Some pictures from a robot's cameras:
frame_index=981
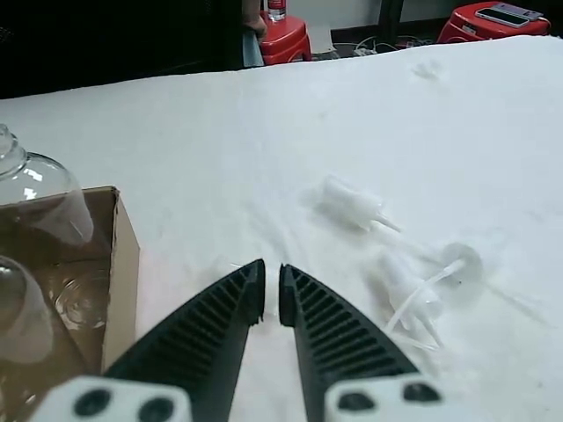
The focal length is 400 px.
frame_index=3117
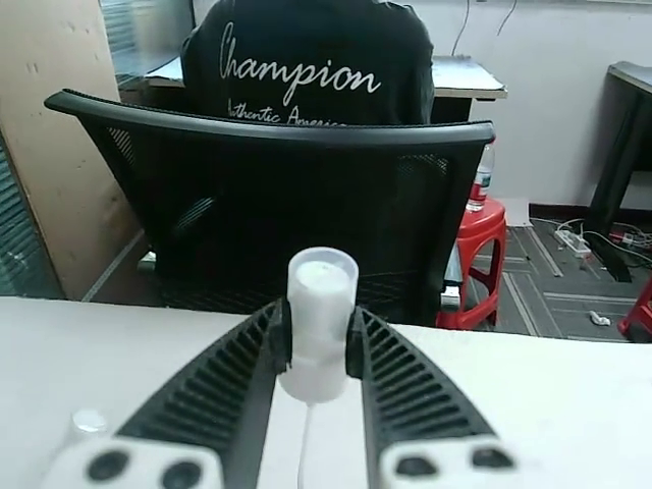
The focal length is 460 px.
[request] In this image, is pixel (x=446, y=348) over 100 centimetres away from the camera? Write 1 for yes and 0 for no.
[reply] 0
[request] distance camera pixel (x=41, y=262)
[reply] Around 124.8 centimetres.
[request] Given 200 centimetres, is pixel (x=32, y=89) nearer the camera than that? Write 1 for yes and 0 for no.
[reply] 1
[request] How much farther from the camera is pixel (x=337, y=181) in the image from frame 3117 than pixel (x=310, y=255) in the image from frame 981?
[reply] 33.2 centimetres.
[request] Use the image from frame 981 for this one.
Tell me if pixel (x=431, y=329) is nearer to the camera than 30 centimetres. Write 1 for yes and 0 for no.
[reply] 1
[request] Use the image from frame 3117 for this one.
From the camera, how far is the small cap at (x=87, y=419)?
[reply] Around 39.0 centimetres.
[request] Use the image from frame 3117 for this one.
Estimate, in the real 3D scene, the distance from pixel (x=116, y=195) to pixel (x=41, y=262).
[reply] Around 46.8 centimetres.
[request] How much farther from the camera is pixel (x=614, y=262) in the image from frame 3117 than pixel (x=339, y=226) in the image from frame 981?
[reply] 175.2 centimetres.
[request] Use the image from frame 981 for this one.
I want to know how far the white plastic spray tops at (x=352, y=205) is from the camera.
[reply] Around 25.0 centimetres.
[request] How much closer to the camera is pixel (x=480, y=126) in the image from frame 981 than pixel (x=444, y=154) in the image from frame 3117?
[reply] 20.4 centimetres.
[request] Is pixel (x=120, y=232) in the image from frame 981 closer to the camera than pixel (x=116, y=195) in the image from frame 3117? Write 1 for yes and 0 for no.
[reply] 1
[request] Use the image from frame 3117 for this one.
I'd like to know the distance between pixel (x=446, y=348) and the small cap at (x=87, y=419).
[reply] Around 33.7 centimetres.
